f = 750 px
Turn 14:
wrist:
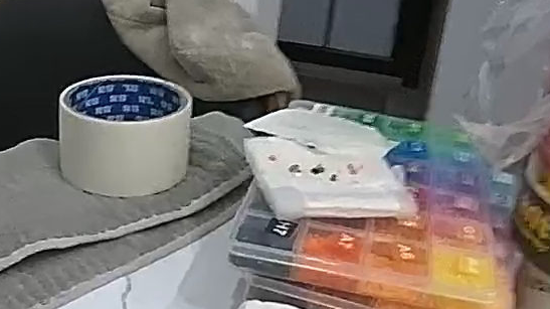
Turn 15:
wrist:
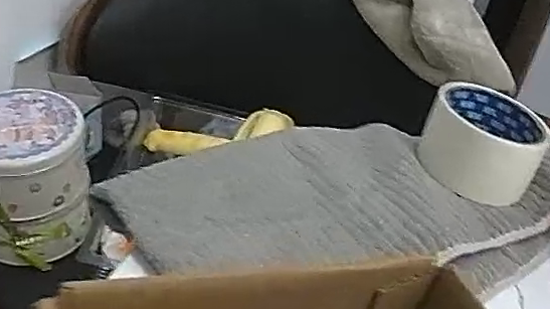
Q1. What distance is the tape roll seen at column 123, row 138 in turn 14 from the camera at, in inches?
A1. 17.1

